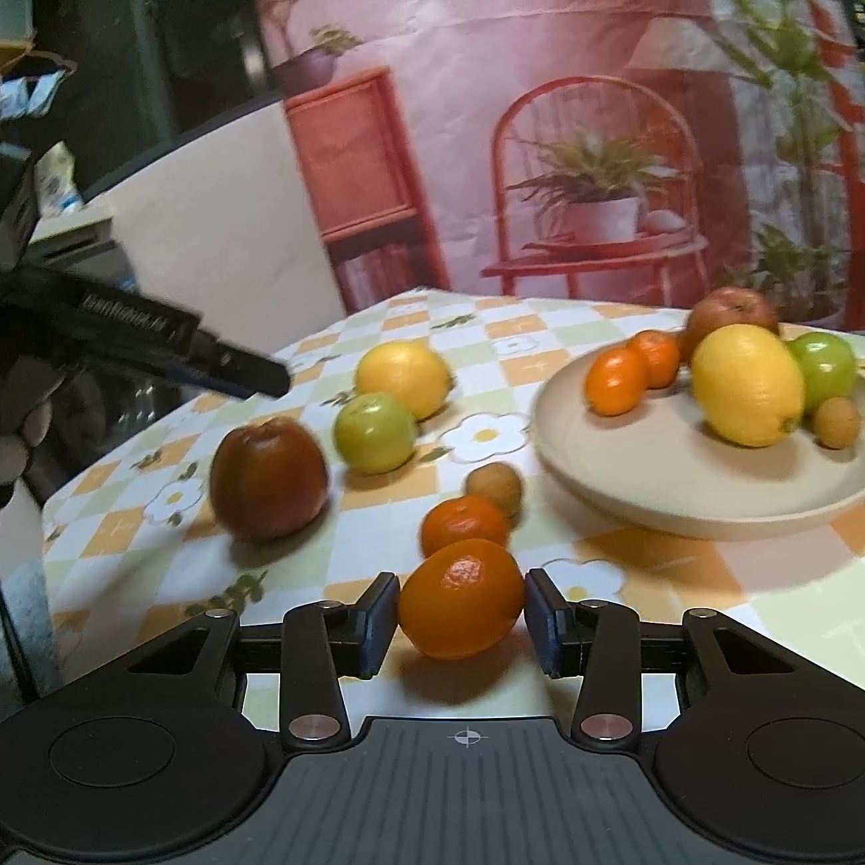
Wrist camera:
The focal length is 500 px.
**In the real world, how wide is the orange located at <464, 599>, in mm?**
36

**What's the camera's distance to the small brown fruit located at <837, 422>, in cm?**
18.8

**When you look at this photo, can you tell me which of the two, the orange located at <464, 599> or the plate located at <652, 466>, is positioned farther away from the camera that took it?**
plate

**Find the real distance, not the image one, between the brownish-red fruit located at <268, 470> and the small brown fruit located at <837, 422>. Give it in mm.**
276

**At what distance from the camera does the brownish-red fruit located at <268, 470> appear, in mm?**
225

